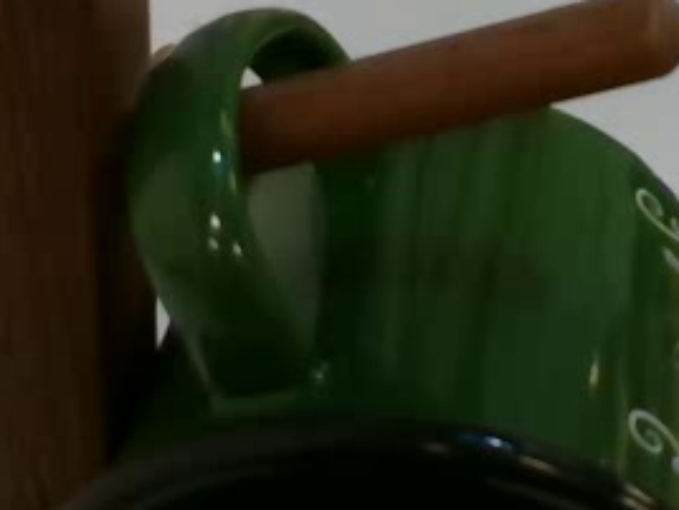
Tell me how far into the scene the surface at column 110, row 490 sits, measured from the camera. Roughly 0.162 metres.
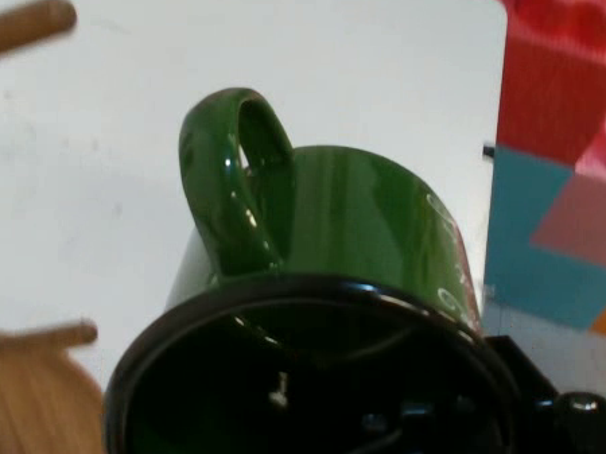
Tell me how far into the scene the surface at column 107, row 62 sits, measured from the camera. Roughly 0.595 metres.
